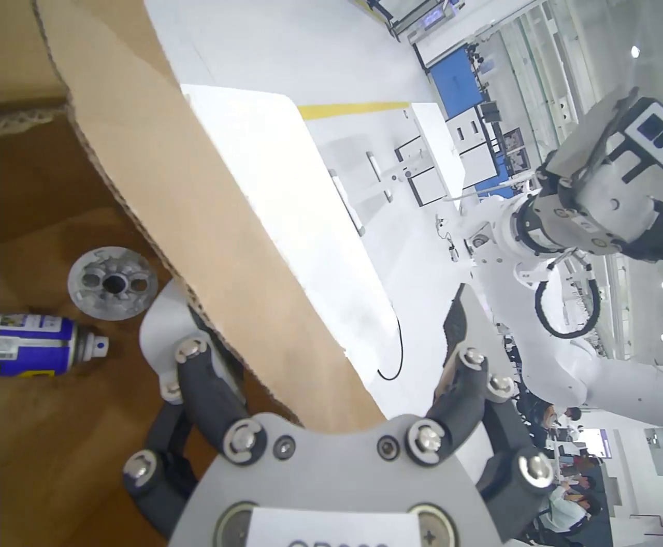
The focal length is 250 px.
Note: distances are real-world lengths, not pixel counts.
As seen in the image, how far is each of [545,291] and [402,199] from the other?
2.444 metres

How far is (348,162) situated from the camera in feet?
6.073

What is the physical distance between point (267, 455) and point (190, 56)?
60.80 inches

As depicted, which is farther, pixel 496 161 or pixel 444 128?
pixel 496 161

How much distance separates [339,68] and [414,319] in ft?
7.529

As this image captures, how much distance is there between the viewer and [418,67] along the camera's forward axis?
13.996ft

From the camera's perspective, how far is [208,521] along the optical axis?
1.91 inches

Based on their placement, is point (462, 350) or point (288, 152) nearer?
point (462, 350)

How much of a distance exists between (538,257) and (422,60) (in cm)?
566.7

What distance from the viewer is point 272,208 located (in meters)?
0.410

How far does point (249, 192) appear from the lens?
1.251ft

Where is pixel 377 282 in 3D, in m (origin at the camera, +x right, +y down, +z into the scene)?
(0.102, 0.022, 0.618)

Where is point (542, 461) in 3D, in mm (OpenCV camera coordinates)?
(56, 52, 62)

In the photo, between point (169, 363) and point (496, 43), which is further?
point (496, 43)

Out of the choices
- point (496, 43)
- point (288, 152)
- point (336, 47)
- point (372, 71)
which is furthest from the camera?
point (496, 43)

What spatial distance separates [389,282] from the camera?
195.0cm

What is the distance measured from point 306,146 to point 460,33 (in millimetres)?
5314

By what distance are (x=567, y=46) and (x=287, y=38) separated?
5.595 m

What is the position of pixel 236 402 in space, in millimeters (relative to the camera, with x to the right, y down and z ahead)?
(-30, 39, 73)

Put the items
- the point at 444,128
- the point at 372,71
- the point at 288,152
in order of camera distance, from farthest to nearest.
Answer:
the point at 372,71 → the point at 444,128 → the point at 288,152

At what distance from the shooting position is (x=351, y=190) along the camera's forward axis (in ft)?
5.819

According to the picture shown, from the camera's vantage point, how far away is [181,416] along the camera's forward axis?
0.077 meters

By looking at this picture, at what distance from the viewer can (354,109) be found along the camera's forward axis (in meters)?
2.129
